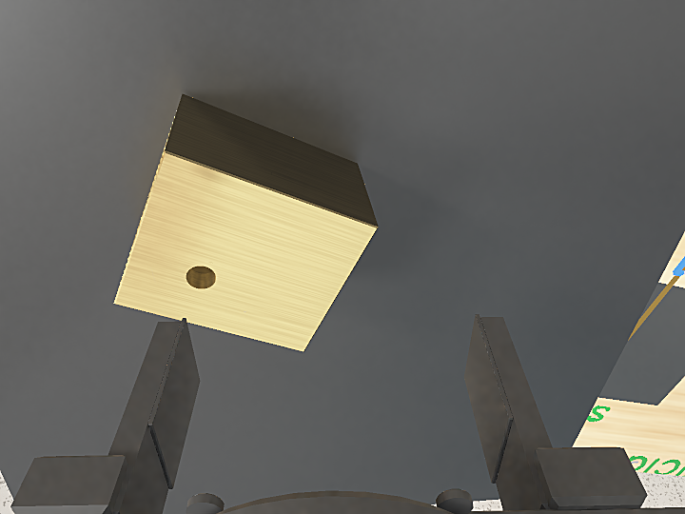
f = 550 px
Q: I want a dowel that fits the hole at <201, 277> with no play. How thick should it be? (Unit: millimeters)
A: 10
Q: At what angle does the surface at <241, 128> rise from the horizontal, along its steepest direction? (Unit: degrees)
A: 90
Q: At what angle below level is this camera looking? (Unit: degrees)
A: 53
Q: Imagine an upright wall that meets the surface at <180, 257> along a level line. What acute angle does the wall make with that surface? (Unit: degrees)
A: 90
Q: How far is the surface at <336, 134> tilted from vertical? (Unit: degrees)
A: 90
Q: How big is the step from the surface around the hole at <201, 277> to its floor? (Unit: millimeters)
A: 9
